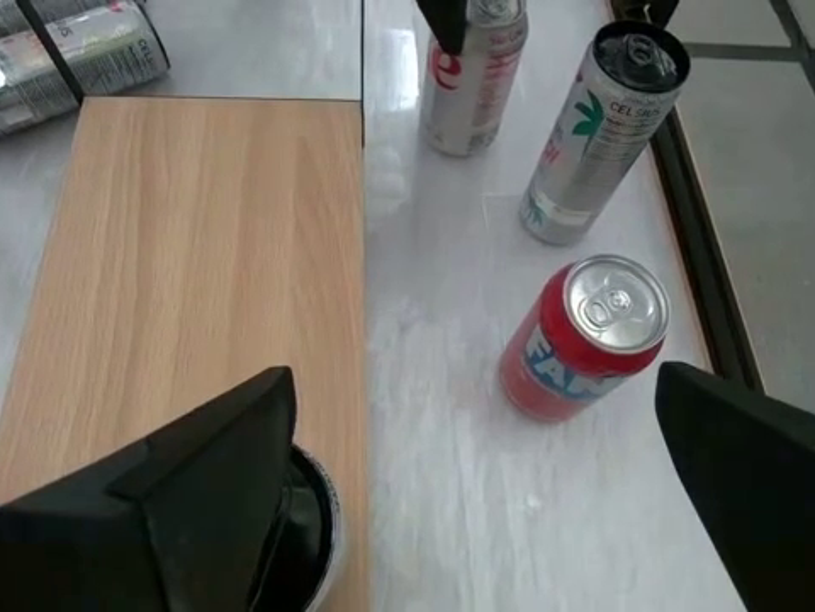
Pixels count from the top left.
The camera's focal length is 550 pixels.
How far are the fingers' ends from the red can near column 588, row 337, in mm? 168 mm
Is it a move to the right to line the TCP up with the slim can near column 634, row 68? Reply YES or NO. YES
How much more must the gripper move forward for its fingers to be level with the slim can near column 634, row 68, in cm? 22.7 cm
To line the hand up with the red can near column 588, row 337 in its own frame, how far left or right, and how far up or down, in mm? right 66 mm, down 51 mm
